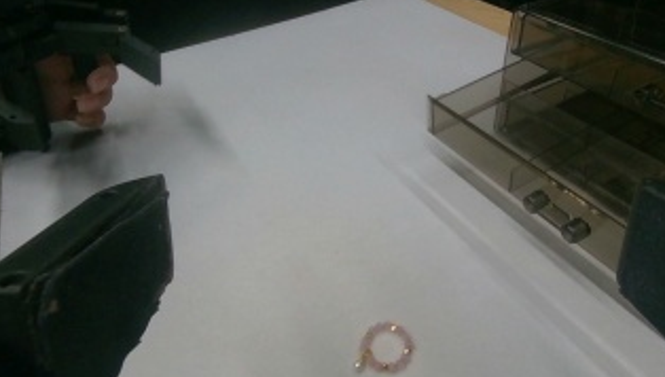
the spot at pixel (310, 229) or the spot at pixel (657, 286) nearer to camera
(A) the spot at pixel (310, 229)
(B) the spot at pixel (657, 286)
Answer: B
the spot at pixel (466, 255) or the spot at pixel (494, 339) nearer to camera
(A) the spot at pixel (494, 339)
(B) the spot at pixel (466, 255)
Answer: A
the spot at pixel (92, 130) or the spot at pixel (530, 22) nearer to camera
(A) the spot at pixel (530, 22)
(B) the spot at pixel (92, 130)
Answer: A
